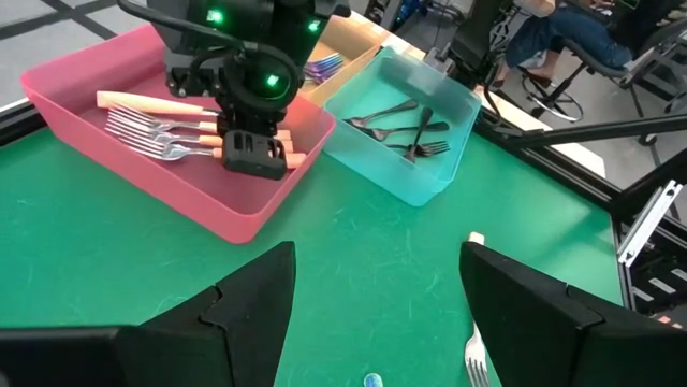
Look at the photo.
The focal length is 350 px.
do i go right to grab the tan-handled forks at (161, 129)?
No.

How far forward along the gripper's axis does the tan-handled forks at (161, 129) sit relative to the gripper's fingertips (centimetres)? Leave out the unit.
30.4

